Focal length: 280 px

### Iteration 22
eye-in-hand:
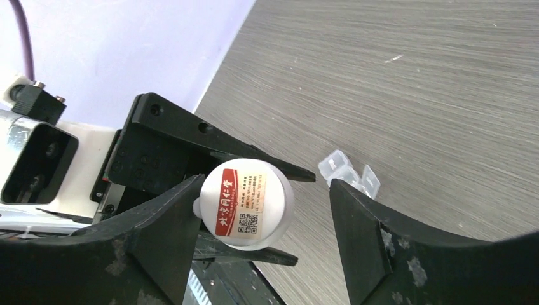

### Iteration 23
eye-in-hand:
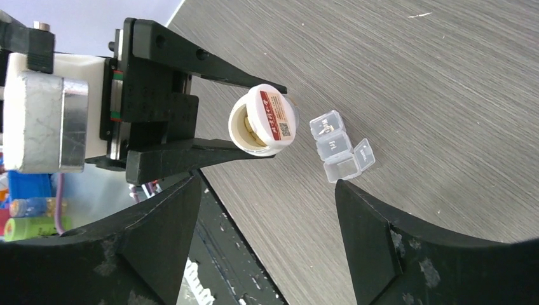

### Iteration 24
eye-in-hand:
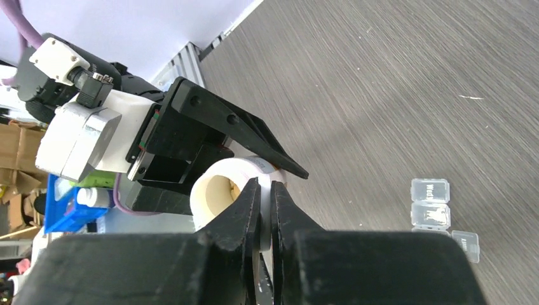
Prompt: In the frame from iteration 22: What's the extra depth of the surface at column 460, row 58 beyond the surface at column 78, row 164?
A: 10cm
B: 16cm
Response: B

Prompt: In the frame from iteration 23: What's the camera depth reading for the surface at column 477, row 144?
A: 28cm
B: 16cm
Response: A

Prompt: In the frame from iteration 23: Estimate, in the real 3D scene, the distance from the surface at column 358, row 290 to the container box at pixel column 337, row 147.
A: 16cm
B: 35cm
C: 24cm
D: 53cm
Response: C

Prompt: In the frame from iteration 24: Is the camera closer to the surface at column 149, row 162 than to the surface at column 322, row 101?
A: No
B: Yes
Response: B

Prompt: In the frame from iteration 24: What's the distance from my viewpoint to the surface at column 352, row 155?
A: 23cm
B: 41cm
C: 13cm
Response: B

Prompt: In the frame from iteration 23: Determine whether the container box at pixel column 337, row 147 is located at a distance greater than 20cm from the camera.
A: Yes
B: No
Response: A

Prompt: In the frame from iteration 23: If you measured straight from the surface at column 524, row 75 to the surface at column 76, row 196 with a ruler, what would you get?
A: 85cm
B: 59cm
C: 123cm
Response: A

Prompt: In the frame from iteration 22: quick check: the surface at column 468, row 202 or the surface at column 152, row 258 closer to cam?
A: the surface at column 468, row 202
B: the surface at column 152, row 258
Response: B

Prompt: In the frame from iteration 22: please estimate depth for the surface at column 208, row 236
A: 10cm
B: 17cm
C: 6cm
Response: B

